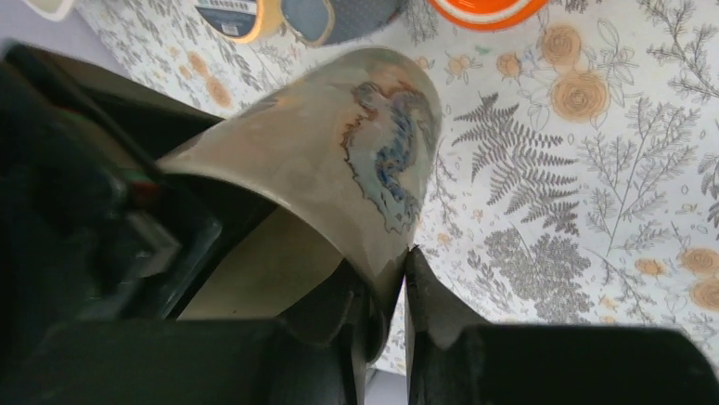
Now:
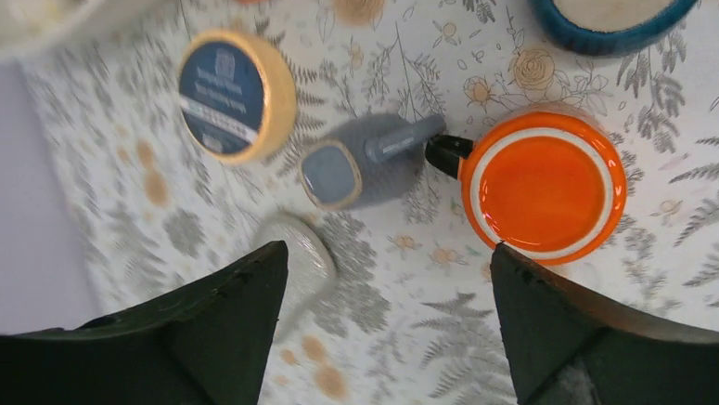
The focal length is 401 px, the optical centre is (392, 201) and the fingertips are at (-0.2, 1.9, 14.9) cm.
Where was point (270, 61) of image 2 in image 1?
out of view
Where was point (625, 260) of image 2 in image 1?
out of view
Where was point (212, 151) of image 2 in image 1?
[234, 37]
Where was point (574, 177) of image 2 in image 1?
out of view
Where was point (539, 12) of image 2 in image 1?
out of view
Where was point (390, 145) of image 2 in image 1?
out of view
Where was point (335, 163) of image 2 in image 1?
out of view
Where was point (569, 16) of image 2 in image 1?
out of view
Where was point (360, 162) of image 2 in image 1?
out of view
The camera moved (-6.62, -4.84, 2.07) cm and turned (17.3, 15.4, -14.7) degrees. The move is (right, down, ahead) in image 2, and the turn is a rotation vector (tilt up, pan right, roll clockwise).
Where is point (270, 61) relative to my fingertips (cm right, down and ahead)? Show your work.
In image 1: out of view, so can't triangulate
Depth ≈ 31.9 cm
Right of the camera = (x - centre x) × depth / focal length = (270 - 392) × 31.9 / 401 = -9.7 cm
Down from the camera = (y - centre y) × depth / focal length = (61 - 201) × 31.9 / 401 = -11.1 cm
From the fingertips = (right, down, depth) - fingertips = (-9.7, -11.1, 31.9) - (-0.2, 1.9, 14.9) = (-9.5, -13.0, 17.0) cm
Between the fingers? no
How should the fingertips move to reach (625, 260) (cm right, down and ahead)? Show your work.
In image 1: out of view, so can't triangulate
Depth ≈ 27.5 cm
Right of the camera ≈ 16.2 cm
Down from the camera ≈ 4.1 cm
From the fingertips = (right, down, depth) - fingertips = (16.2, 4.1, 27.5) - (-0.2, 1.9, 14.9) = (16.4, 2.2, 12.6) cm
Between the fingers? no
